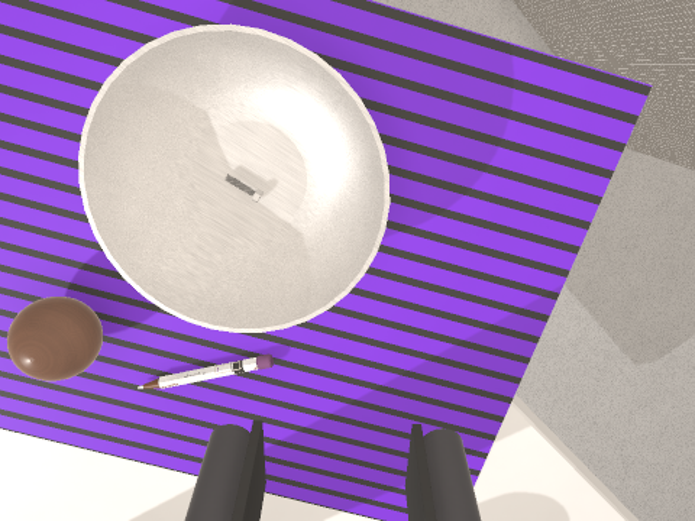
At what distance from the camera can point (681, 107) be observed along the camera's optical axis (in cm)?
75.2

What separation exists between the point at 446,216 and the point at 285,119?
0.396ft

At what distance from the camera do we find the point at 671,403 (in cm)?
133.8

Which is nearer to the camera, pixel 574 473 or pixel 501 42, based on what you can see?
pixel 501 42

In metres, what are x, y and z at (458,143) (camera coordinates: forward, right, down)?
(0.341, 0.070, -0.074)

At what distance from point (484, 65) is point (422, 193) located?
0.280ft

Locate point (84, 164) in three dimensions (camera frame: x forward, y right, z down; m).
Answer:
(0.308, -0.148, -0.054)

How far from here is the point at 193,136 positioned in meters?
0.344

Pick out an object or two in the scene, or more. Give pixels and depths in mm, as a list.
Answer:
- pencil [212,372]: 397 mm
- ball [55,339]: 346 mm
- bowl [252,136]: 343 mm
- bolt [245,188]: 348 mm

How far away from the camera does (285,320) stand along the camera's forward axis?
33.8 centimetres

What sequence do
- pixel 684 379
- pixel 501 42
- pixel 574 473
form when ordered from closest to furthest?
1. pixel 501 42
2. pixel 574 473
3. pixel 684 379

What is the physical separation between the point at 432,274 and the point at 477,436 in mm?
139

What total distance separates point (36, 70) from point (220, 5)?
0.123 meters

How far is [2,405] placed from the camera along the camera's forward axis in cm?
42.7

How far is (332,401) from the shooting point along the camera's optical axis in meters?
0.411

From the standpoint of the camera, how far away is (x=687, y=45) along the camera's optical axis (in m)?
0.613

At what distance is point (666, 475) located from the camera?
1.413 metres

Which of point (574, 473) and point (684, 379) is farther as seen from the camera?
point (684, 379)
